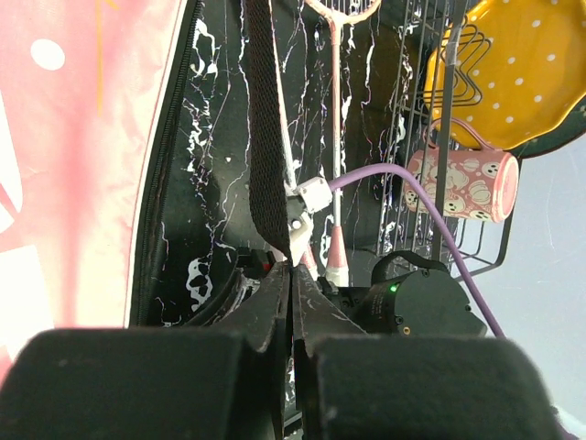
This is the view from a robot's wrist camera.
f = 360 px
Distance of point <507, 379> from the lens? 3.1 centimeters.
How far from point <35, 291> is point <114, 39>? 16.5 centimeters.
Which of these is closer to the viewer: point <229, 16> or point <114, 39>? Point <114, 39>.
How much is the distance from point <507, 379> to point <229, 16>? 32.6 centimeters.
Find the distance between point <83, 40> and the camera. 21.4 centimeters.
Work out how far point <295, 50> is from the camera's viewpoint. 34.3 centimeters.
